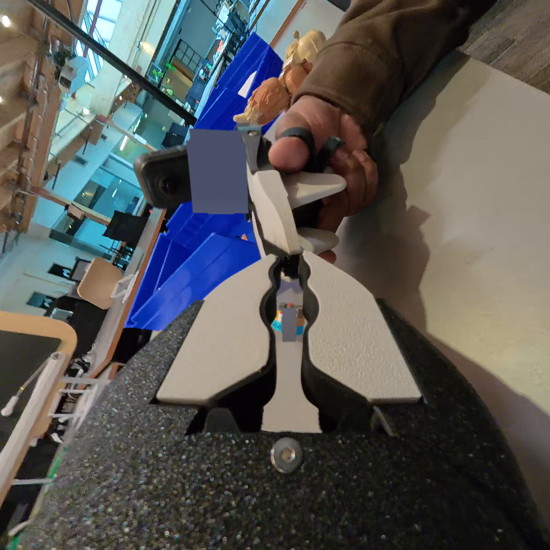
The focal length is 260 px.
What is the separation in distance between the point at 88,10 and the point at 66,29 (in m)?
5.573

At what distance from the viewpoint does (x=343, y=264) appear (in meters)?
0.252

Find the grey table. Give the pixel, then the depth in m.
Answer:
(484, 233), 0.162 m

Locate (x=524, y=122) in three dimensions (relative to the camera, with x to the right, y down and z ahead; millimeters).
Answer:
(170, -104, 169)

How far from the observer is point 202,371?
0.233 feet

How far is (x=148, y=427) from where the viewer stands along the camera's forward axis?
0.195ft

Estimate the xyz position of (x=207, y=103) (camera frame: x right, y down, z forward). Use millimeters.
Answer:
(-234, -599, 937)

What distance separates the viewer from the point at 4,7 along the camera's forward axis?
12.132 feet

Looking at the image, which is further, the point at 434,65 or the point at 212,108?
the point at 212,108

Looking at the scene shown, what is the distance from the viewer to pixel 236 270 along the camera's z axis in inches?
12.66

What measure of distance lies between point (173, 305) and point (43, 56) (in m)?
6.478

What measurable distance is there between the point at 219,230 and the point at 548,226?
1.569 ft

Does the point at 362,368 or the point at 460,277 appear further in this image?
the point at 460,277

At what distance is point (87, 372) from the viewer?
1.825 meters

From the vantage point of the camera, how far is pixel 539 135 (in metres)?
0.158

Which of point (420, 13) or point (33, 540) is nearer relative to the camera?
point (33, 540)

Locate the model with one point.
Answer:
(300,323)

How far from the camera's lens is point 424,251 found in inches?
7.47

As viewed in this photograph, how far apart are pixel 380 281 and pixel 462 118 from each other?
0.151 meters
